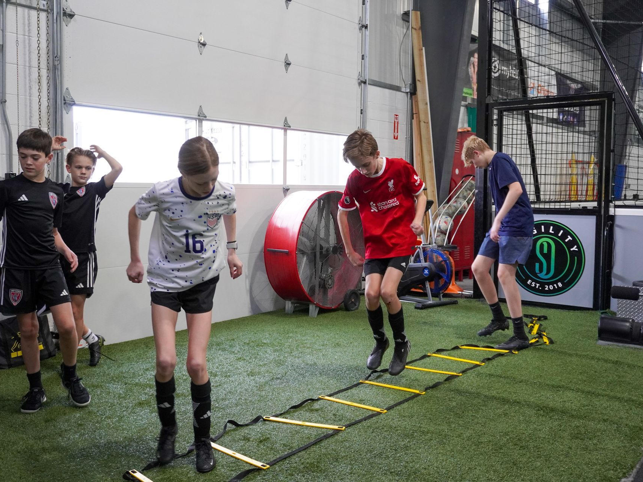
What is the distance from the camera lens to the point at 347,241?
4088 millimetres

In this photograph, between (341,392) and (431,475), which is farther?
(341,392)

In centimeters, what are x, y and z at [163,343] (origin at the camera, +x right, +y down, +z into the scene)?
(-67, 44, 254)

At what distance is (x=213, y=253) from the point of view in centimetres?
268

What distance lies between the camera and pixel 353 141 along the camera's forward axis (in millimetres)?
3592

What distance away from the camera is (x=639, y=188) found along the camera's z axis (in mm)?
12341

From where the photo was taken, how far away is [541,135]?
10.2 m

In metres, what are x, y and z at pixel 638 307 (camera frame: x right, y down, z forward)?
(2.70, 0.57, 5.18)

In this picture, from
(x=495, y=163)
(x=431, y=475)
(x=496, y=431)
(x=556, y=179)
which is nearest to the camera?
(x=431, y=475)

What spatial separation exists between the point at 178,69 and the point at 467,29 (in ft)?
14.3

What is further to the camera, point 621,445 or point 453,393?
point 453,393

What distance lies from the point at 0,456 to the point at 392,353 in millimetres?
2810

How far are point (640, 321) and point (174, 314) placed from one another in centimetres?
412

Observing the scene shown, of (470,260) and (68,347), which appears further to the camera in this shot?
(470,260)

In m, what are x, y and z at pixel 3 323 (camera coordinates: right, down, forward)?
(-2.26, 0.59, 4.21)

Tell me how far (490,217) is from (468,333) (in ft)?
6.67

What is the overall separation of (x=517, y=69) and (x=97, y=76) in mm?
4838

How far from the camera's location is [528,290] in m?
6.75

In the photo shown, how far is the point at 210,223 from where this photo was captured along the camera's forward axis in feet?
8.71

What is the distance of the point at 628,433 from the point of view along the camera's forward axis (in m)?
2.99

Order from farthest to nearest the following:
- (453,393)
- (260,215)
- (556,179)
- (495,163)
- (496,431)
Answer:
(556,179) > (260,215) > (495,163) > (453,393) > (496,431)

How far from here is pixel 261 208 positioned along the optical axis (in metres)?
6.33

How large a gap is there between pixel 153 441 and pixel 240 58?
415cm
